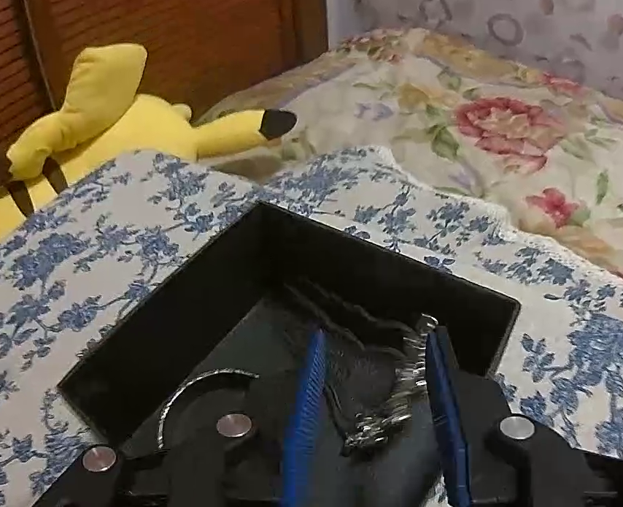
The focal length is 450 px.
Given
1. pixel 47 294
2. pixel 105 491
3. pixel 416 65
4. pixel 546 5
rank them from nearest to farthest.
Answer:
pixel 105 491 → pixel 47 294 → pixel 416 65 → pixel 546 5

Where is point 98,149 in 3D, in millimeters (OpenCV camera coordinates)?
(-302, -139, 567)

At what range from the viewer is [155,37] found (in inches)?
33.50

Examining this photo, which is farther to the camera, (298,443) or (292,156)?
(292,156)

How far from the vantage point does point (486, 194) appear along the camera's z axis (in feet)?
2.361

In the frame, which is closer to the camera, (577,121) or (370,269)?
(370,269)

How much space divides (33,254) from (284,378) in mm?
288

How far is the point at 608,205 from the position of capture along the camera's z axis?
2.237ft

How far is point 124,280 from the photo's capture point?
0.266m

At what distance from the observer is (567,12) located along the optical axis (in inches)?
55.87

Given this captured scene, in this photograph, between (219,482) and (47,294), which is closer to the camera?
(219,482)

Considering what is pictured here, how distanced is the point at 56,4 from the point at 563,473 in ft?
2.970

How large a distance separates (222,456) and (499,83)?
1.214 meters

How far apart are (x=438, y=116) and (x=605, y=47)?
45.07 inches

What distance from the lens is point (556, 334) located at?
20.1 cm

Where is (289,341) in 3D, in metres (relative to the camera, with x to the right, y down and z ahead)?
(-0.011, 0.043, 0.219)

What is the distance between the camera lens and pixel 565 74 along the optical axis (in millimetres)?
1594

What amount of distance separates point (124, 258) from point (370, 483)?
0.207 meters

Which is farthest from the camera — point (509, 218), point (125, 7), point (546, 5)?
point (546, 5)

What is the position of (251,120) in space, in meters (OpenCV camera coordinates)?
(-0.093, -0.196, 0.647)

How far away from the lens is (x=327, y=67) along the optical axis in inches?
43.24

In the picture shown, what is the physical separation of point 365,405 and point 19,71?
843 millimetres

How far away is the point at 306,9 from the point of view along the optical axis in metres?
1.233
